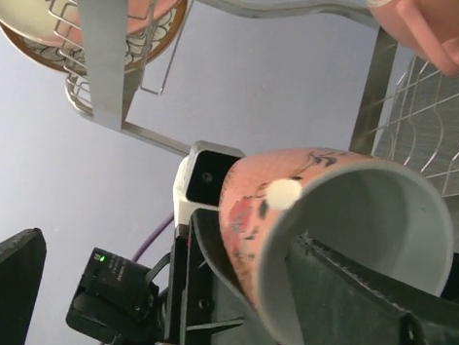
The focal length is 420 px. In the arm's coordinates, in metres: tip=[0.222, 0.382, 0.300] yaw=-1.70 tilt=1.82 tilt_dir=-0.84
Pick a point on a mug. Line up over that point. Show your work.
Mug: at (439, 20)
Going straight down, the gripper lands at: (254, 278)
Error right in the image ≈ 0.221 m
Error up in the image ≈ 0.239 m
Image right, in the arm's axes = (cos(yaw), sin(yaw)) = (cos(-1.70), sin(-1.70)) = (-0.129, -0.992)
Image up, in the arm's axes = (-sin(yaw), cos(yaw)) = (0.992, -0.129)
Move = error right × image right + error up × image up = 0.221 × (-0.129, -0.992) + 0.239 × (0.992, -0.129) = (0.209, -0.250) m
Target = tip + move = (0.222, 0.382) + (0.209, -0.250) = (0.431, 0.132) m
Distance to move = √(0.209² + (-0.250)²) = 0.326 m
Lined up before moving (within 0.02 m)? 0.326 ≥ 0.02, so no
